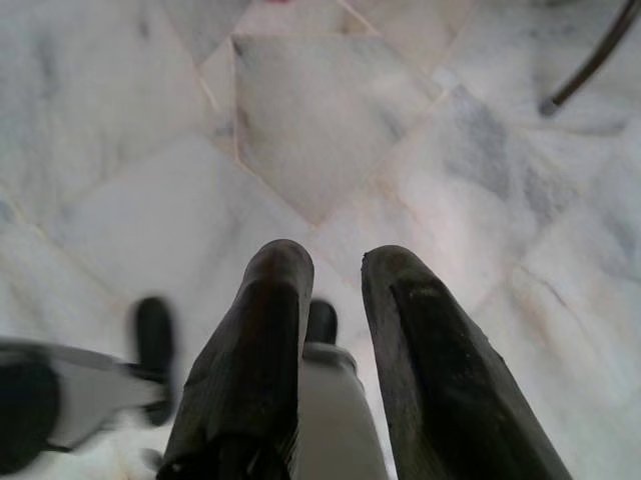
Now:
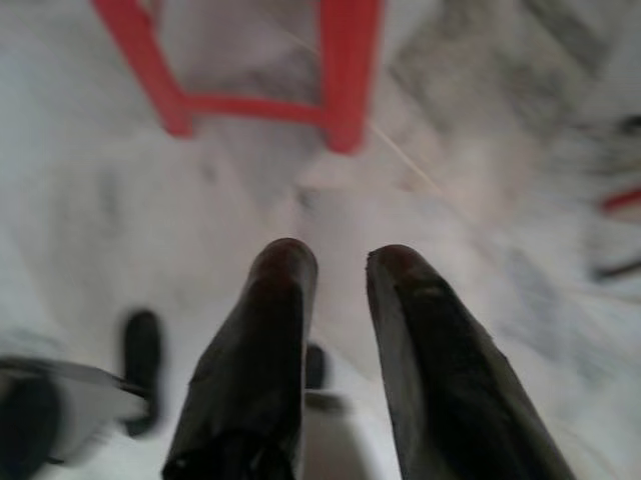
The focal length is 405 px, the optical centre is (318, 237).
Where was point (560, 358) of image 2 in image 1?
[510, 193]
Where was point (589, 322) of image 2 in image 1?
[539, 156]
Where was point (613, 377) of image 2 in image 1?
[564, 209]
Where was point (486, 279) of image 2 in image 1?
[430, 118]
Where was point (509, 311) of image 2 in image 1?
[455, 148]
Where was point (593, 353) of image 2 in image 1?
[543, 186]
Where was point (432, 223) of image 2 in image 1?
[372, 65]
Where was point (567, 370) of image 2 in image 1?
[517, 204]
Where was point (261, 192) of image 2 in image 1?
[197, 44]
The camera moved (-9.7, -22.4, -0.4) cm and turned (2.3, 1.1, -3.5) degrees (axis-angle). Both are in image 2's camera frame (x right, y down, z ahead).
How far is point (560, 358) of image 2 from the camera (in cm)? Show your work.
In image 1: (510, 193)
Lens distortion: small
With the camera's turn undone = (510, 193) rotated by (-2.3, -1.1, 3.5) degrees = (502, 221)
Shift in y = 221 - 358 = -137 px
Pixels from centre = 221 - 237 = -16 px
Depth = (focal length · move down - pixels from centre · move ahead) / shift = (405 · (-22.4) - (-16) · (-0.4)) / (-137) = (-9072 - 6.4) / (-137) = -9078.4 / (-137) = 66.3 cm
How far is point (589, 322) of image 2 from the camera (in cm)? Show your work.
In image 1: (539, 156)
Lens distortion: small
With the camera's turn undone = (539, 156) rotated by (-2.3, -1.1, 3.5) degrees = (532, 187)
Shift in y = 187 - 322 = -135 px
Pixels from centre = 187 - 237 = -50 px
Depth = (focal length · move down - pixels from centre · move ahead) / shift = (405 · (-22.4) - (-50) · (-0.4)) / (-135) = (-9072 - 20) / (-135) = -9092 / (-135) = 67.3 cm
